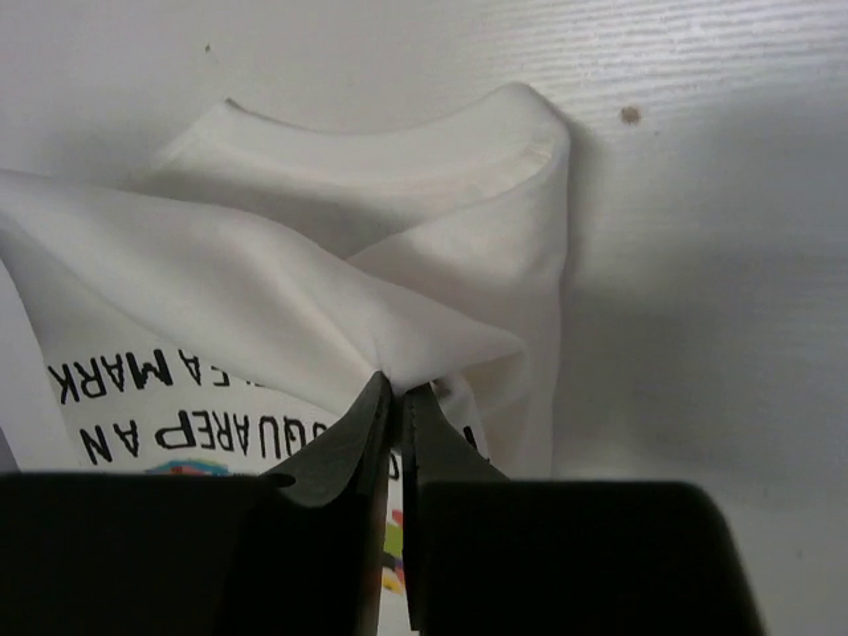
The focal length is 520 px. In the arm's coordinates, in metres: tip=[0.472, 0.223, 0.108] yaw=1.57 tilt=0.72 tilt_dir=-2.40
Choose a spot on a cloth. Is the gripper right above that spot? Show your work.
Cloth: at (216, 314)
Going straight down, the gripper lands at: (488, 320)
Gap right in the image ≈ -0.073 m
Gap up in the image ≈ 0.008 m
Image right, in the arm's axes = (cos(yaw), sin(yaw)) = (cos(1.57), sin(1.57)) = (0.001, 1.000)
Image up, in the arm's axes = (-sin(yaw), cos(yaw)) = (-1.000, 0.001)
Move = gap right × image right + gap up × image up = -0.073 × (0.001, 1.000) + 0.008 × (-1.000, 0.001) = (-0.008, -0.073) m
Target = tip + move = (0.472, 0.223) + (-0.008, -0.073) = (0.464, 0.150) m
Distance to move = √((-0.008)² + (-0.073)²) = 0.073 m
Lined up (within 0.02 m)? 0.073 ≥ 0.02, so no
